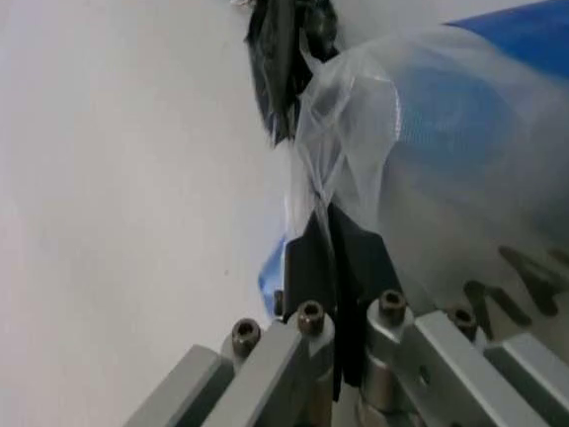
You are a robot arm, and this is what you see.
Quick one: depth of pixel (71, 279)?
around 34.7 cm
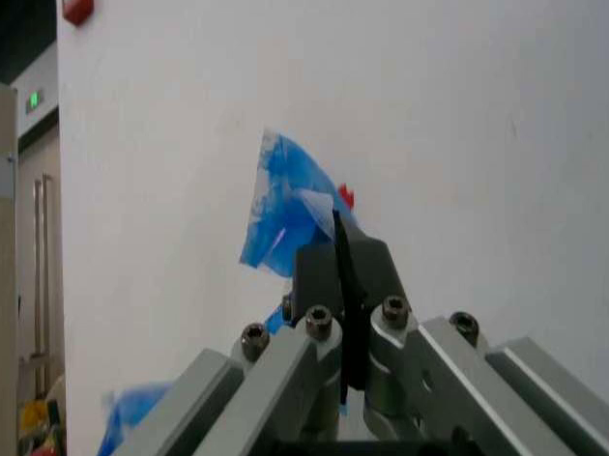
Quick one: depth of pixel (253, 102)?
around 61.1 cm
